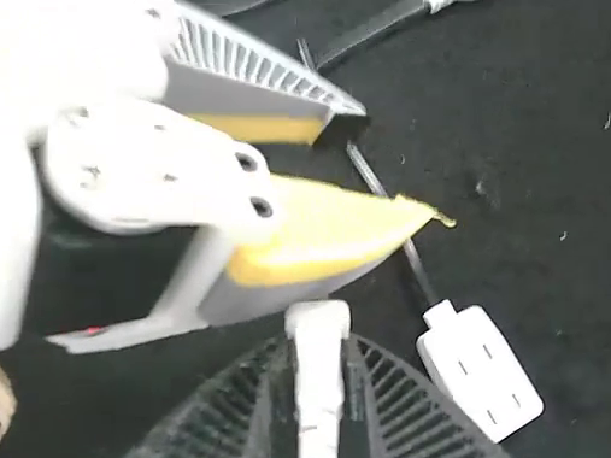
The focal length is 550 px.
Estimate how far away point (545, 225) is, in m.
0.250
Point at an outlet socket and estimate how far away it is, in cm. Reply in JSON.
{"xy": [482, 376], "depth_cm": 21.0}
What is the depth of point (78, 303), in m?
0.089
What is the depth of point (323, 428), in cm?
11.3
